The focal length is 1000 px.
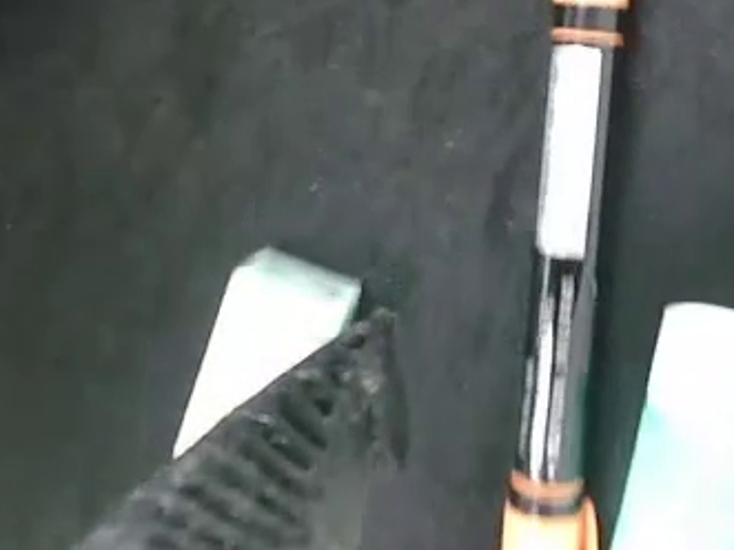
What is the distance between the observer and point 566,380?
146mm

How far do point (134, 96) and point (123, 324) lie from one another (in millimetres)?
36

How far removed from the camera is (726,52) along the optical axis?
0.138 meters

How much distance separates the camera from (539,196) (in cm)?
14.5

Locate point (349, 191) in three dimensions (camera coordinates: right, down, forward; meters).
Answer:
(-0.003, -0.013, 0.153)

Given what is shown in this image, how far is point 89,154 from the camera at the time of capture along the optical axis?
6.25 inches

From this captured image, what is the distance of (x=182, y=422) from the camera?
167mm

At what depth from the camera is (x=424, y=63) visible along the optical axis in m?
0.146

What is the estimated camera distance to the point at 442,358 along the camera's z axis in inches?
6.20

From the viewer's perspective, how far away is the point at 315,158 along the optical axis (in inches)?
6.02

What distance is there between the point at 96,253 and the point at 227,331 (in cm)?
2.5

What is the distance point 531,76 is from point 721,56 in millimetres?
28

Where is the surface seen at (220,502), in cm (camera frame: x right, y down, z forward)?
(-1.3, 2.1, 9.8)

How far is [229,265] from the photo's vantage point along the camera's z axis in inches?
6.28

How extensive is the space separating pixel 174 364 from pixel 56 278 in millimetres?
22

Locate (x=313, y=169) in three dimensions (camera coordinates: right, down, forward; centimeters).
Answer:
(-0.8, -1.6, 15.3)

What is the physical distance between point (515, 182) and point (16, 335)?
8.3 cm

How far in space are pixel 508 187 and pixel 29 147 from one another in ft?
0.240
